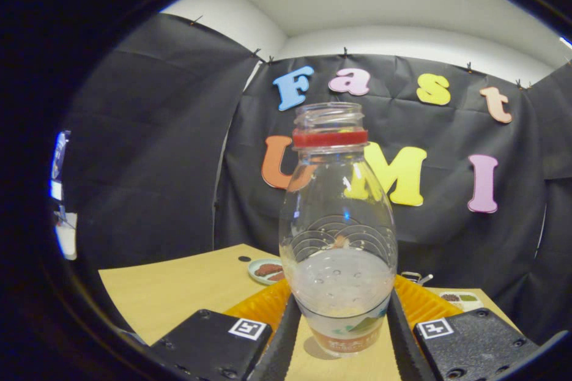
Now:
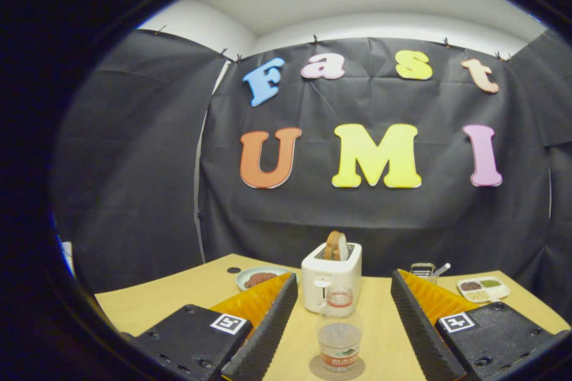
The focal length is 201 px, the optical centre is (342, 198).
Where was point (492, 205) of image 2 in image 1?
[484, 230]
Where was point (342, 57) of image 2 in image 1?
[368, 74]
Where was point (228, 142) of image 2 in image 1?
[253, 141]
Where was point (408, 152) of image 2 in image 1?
[415, 174]
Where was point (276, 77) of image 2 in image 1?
[304, 85]
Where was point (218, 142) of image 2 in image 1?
[243, 139]
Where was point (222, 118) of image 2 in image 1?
[250, 118]
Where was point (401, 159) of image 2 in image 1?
[407, 179]
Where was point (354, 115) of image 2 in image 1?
[372, 133]
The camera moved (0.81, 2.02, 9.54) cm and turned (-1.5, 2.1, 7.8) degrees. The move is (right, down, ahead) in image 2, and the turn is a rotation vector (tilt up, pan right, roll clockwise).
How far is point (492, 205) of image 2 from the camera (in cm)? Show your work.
In image 1: (484, 230)
Lens distortion: too large to triangulate
Depth by eye ≈ 61.4 cm
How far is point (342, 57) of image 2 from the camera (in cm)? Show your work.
In image 1: (368, 74)
Lens distortion: too large to triangulate
Depth by eye ≈ 82.3 cm
